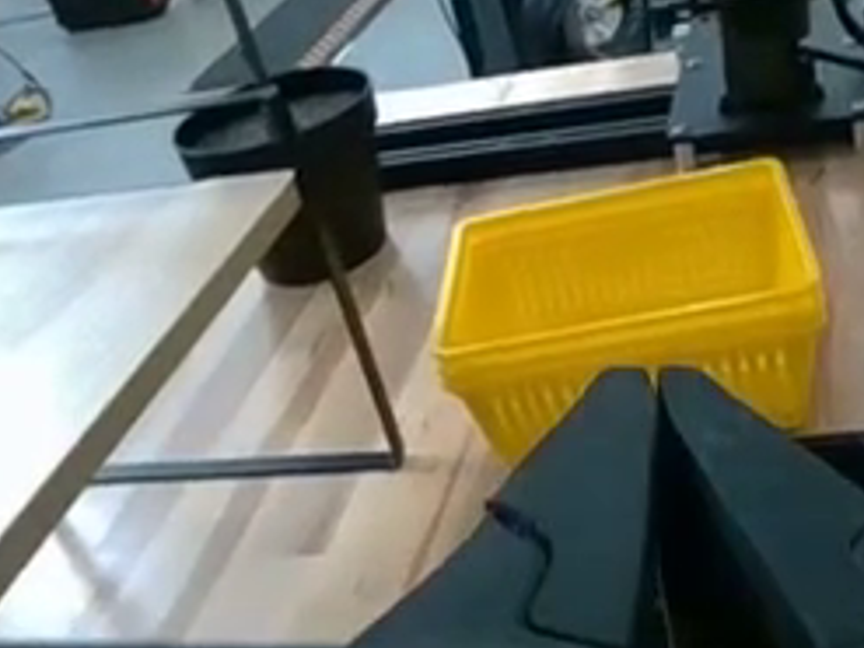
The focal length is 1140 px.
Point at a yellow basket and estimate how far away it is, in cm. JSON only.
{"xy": [652, 274], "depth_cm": 53.5}
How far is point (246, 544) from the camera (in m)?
0.484
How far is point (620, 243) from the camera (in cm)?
53.2
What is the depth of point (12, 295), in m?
0.401
